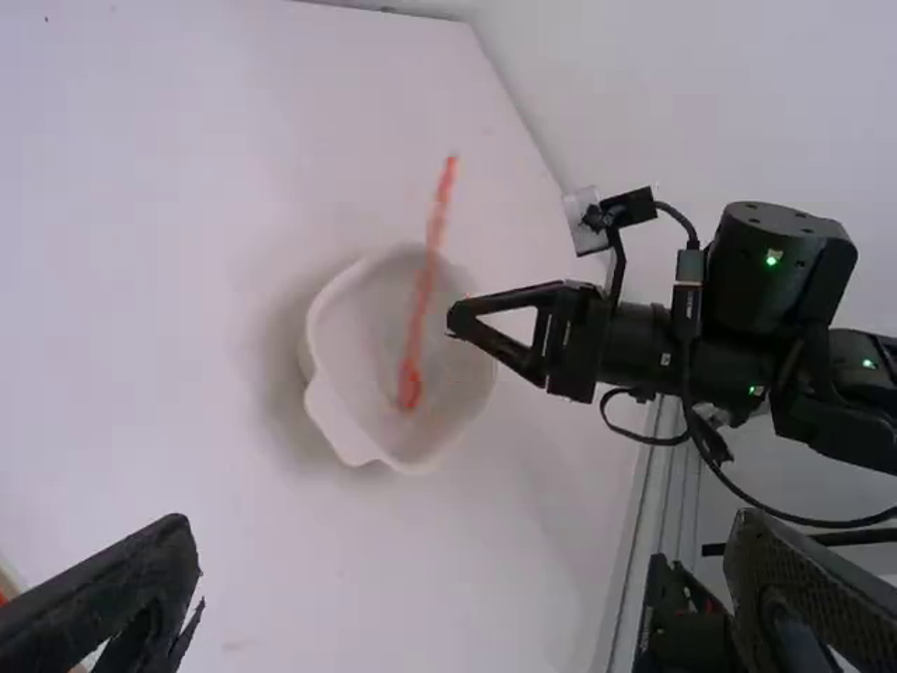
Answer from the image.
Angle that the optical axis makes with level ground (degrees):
35°
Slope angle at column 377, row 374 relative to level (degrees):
0°
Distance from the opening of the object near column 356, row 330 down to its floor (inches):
1.6 in
